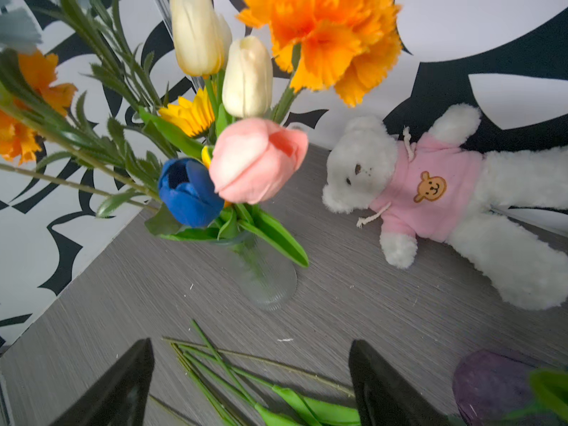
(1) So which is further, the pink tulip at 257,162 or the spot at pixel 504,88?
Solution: the spot at pixel 504,88
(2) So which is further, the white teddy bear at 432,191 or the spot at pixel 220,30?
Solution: the white teddy bear at 432,191
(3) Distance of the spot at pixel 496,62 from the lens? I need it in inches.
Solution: 12in
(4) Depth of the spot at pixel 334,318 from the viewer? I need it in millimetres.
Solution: 351mm
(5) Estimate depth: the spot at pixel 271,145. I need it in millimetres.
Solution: 90mm
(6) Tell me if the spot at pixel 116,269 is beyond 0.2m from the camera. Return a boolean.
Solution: true
